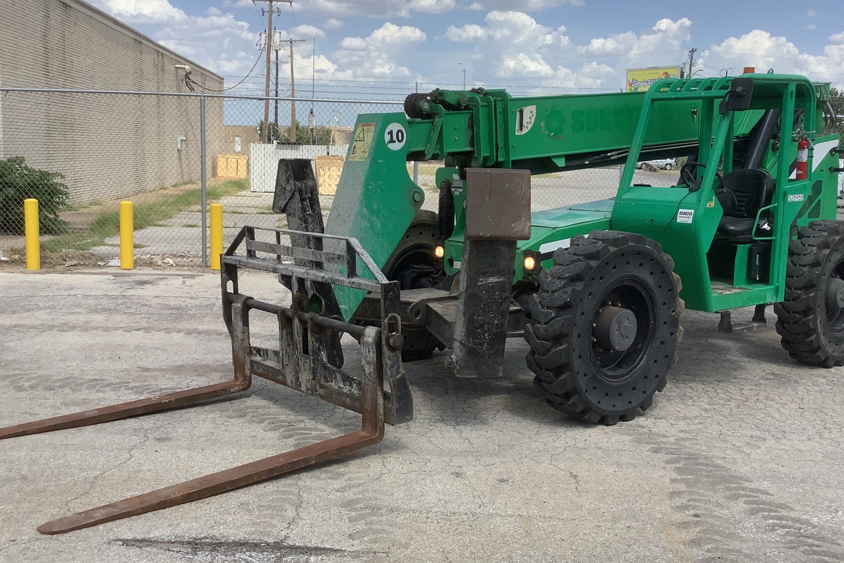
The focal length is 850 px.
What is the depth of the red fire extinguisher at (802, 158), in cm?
690.2
